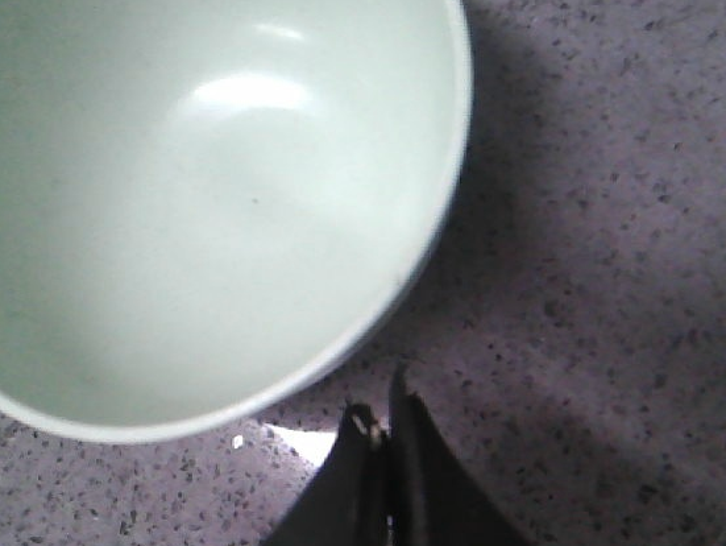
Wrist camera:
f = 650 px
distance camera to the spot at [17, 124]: 6.6 inches.
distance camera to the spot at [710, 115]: 6.5 inches.
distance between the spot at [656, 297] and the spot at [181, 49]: 5.6 inches.
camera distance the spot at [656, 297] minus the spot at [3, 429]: -1.5 inches.
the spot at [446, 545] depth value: 2.8 inches.
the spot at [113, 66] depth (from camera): 7.1 inches.
